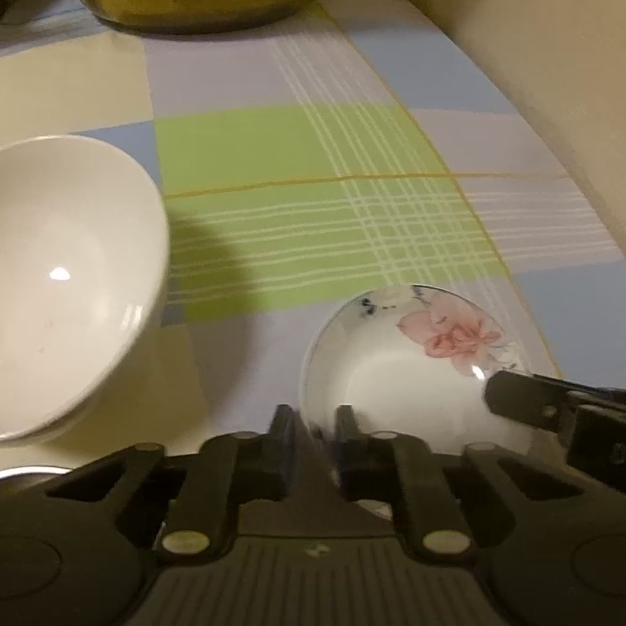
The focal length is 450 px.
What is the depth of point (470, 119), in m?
0.312
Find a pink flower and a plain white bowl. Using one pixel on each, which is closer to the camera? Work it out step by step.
Pink flower: pixel (452, 329), depth ≈ 19.6 cm
Plain white bowl: pixel (24, 277), depth ≈ 16.2 cm
Compare the depths: 16.2 < 19.6
Closer: plain white bowl
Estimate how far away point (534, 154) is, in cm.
30.6
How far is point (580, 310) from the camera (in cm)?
23.8
